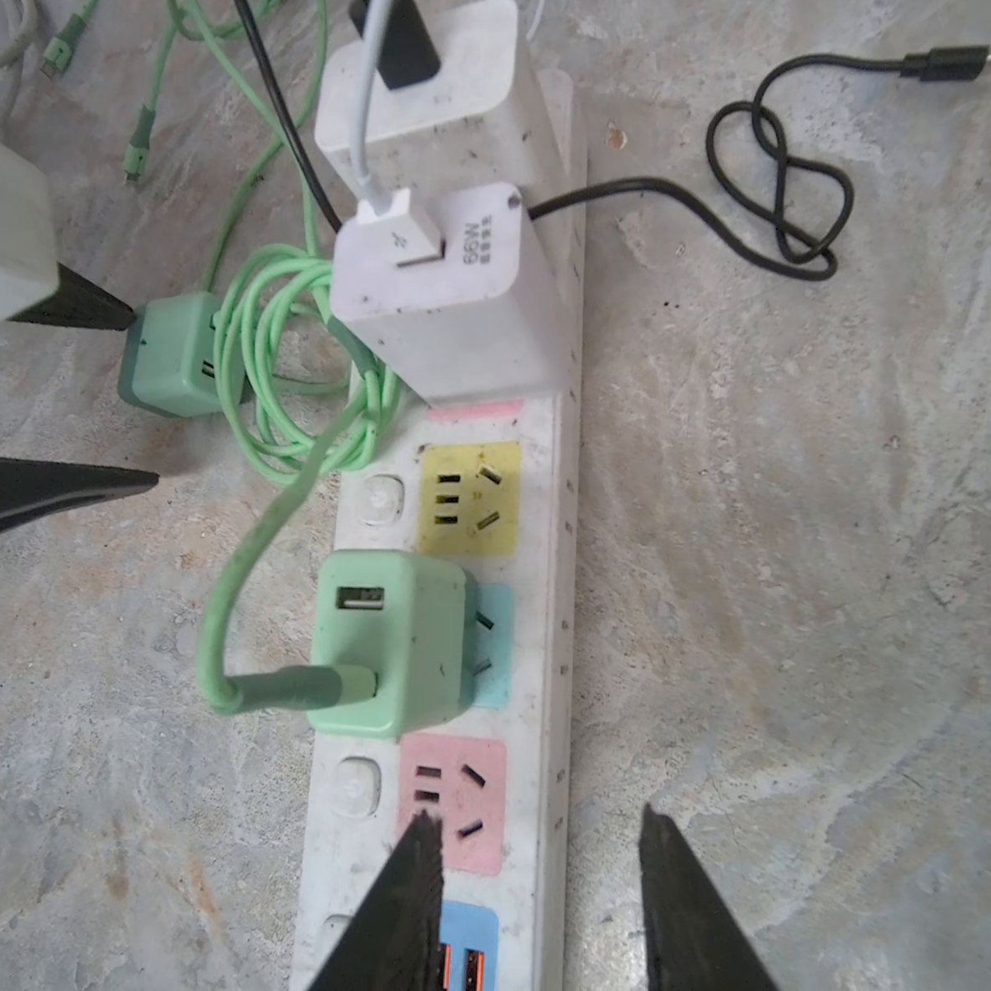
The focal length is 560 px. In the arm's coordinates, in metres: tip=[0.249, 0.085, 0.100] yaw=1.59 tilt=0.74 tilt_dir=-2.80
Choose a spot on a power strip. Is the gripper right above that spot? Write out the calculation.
Power strip: pixel (510, 735)
Spot straight below the gripper: (628, 756)
Offset right in the picture ≈ -0.030 m
Offset up in the picture ≈ 0.008 m
Picture right, in the arm's axes = (cos(yaw), sin(yaw)) = (cos(1.59), sin(1.59)) = (-0.019, 1.000)
Picture up, in the arm's axes = (-sin(yaw), cos(yaw)) = (-1.000, -0.019)
Move = offset right · picture right + offset up · picture up = -0.030 · (-0.019, 1.000) + 0.008 · (-1.000, -0.019) = (-0.007, -0.030) m
Target = tip + move = (0.249, 0.085) + (-0.007, -0.030) = (0.242, 0.055) m
Length of the move = √((-0.007)² + (-0.030)²) = 0.031 m
Lined up (within 0.02 m)? 0.031 ≥ 0.02, so no
